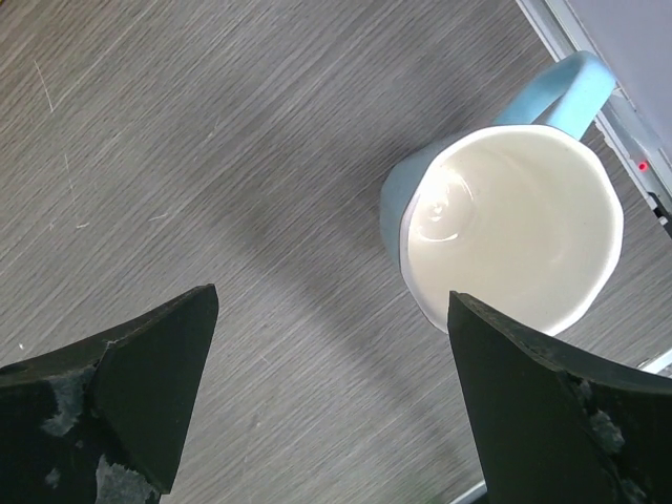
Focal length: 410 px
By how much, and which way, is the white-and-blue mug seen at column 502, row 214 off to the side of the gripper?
right 3.5 inches
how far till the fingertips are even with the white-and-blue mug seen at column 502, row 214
about 2.8 inches
